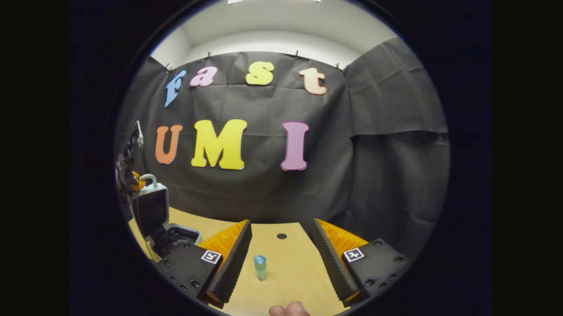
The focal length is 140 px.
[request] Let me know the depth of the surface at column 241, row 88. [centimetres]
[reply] Depth: 77.2 centimetres.
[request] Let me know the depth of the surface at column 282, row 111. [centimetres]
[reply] Depth: 81.0 centimetres.
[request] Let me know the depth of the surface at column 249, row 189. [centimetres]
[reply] Depth: 82.8 centimetres.
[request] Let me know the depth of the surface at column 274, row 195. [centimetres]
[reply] Depth: 87.2 centimetres.
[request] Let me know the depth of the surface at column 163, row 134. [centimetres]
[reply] Depth: 71.9 centimetres.
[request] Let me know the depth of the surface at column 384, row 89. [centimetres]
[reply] Depth: 62.0 centimetres.
